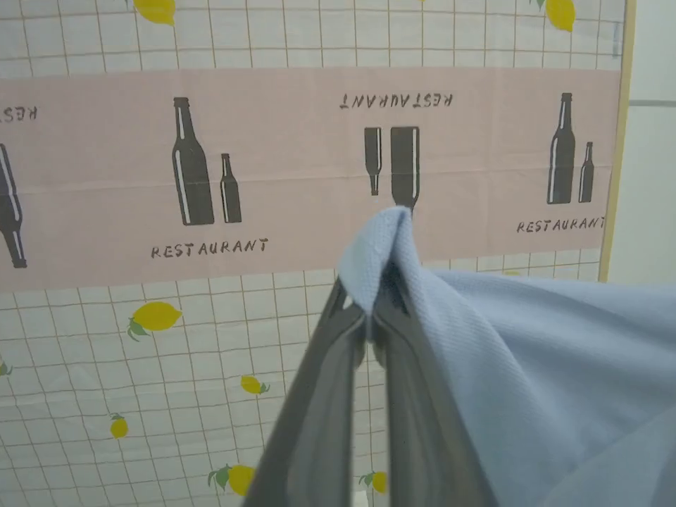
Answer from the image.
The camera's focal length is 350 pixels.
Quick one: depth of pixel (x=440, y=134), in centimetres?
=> 49.6 cm
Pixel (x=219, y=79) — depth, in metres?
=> 0.452 m
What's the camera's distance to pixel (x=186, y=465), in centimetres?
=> 60.3 cm
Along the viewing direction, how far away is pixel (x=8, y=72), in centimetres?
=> 42.7 cm
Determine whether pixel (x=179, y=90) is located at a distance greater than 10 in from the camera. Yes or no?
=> yes
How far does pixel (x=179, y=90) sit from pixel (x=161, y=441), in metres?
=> 0.550 m
